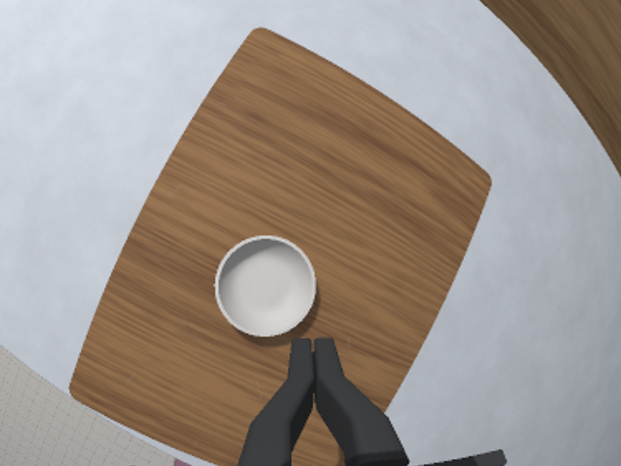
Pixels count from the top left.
### The gripper tips — how far from the bowl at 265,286?
[1] 0.28 m
[2] 0.17 m
[2]

### What direction, left or right, puts the gripper in line with the point at 517,174?
[1] right
[2] left
[1]

### Is the point at 10,347 on the left or right of the gripper as seen in the photo?
[1] left
[2] right
[1]

### In the wrist camera, up or down from the end effector centerline, how far is the point at 10,106?
[1] up: 0.12 m
[2] down: 0.12 m
[1]

### How far is it, along the gripper's heading, from the fingertips to the point at 10,347?
[1] 0.06 m
[2] 0.02 m
[3] 0.09 m
[4] 0.04 m
[3]

### Operator check: the point at 10,106 left or right of TCP?
[1] right
[2] left
[2]

